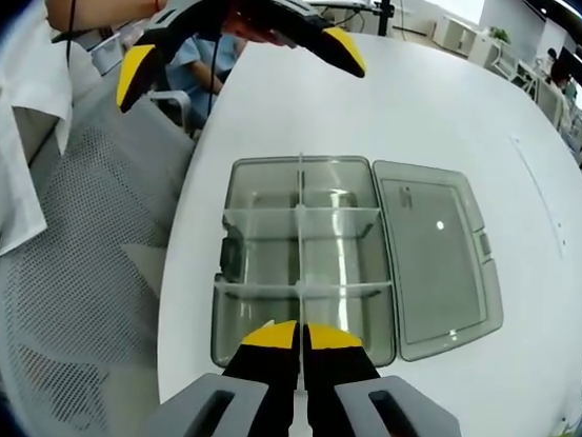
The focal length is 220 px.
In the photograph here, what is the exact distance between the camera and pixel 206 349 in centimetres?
15.5

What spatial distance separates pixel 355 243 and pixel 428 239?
66mm

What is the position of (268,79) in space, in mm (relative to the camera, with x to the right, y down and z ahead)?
(-42, -248, 341)

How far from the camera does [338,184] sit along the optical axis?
202 mm

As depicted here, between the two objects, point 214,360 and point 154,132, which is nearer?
point 214,360

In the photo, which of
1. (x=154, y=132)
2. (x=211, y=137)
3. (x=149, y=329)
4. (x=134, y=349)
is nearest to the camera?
(x=134, y=349)

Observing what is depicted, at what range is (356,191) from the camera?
200 millimetres

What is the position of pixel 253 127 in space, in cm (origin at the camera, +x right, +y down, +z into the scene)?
(-5.1, -12.0, 27.5)

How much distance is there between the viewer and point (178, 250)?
0.199 metres

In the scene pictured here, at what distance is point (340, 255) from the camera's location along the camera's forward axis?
18.6 cm

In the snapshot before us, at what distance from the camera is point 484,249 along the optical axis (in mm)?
147

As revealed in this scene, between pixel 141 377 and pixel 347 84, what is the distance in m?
0.482

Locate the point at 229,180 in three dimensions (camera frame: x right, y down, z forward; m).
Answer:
(-0.049, -0.031, 0.173)

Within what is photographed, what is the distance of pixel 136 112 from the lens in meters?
0.190

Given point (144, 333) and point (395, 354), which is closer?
point (395, 354)

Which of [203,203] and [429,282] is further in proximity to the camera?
[203,203]

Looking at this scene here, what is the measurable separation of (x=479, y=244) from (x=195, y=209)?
287 mm

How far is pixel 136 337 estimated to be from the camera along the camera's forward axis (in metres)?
0.154

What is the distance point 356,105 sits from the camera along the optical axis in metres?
0.288

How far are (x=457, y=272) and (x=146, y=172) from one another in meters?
0.333

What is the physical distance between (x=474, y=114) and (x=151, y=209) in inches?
22.05

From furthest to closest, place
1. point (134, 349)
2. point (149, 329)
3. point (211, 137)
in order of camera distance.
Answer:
point (211, 137), point (149, 329), point (134, 349)

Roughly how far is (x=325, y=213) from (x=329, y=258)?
4.9 centimetres
